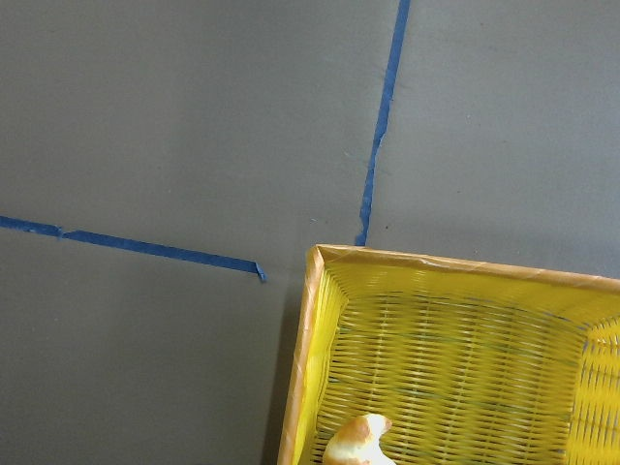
distance from camera to the point at (550, 120) in metres?
Its depth is about 0.419 m.
Range to the point at (40, 447) in metres?
Looks like 0.389 m.
Give me the range from the camera to the point at (573, 16). (in metres)
0.430 m or so.
Let me know the depth of the point at (405, 393). (in metres)
It's roughly 0.382 m from the lens.
From the viewpoint of this shot, is the point at (294, 258) under 0.57 m away? (Y/N)
Y.
